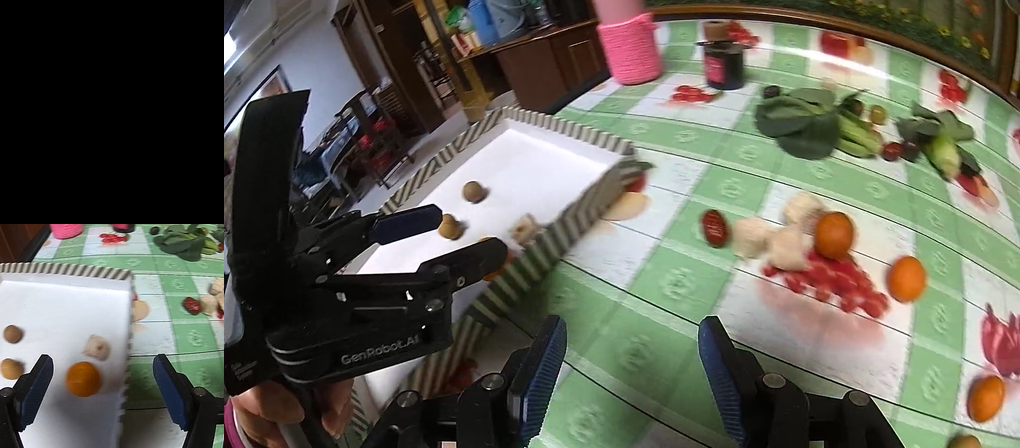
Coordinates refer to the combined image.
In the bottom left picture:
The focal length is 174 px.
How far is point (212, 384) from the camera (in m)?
0.153
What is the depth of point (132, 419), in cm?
14.2
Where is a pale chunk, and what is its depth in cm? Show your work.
Position in the image: (97, 348)
Opposite edges: (94, 358), (102, 337)
Apparent size = √((102 - 94)² + (358 - 337)²) = 22 px
Actual size ≈ 2.3 cm
Distance from the camera = focal length · actual size / apparent size = 174 · 2.3 / 22 = 18.2 cm
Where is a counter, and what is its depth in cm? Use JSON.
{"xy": [168, 284], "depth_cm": 25.7}
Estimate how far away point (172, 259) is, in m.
0.298
